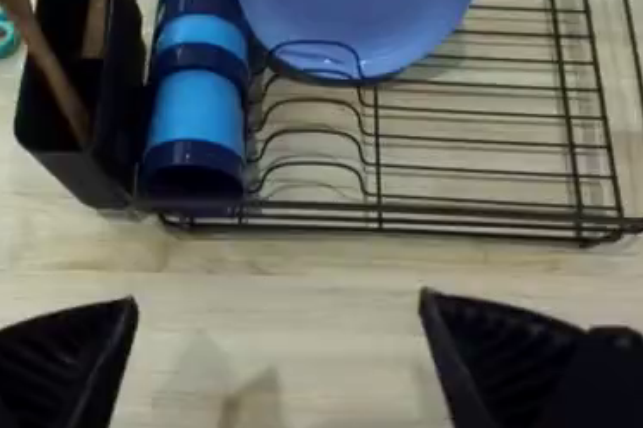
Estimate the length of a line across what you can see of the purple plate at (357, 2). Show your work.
True span ≈ 16.7 cm
Opposite edges: (245, 16), (462, 16)
Span in pixels = 462 - 245 = 217 px
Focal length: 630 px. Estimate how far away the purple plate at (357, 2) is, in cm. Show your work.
Distance = focal length × true span / span in pixels = 630 × 16.7 / 217 = 48.5 cm
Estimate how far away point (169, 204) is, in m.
0.452
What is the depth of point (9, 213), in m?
0.511
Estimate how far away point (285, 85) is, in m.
0.555
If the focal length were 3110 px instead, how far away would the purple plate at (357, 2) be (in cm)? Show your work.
Distance = focal length × true span / span in pixels = 3110 × 16.7 / 217 = 239.3 cm
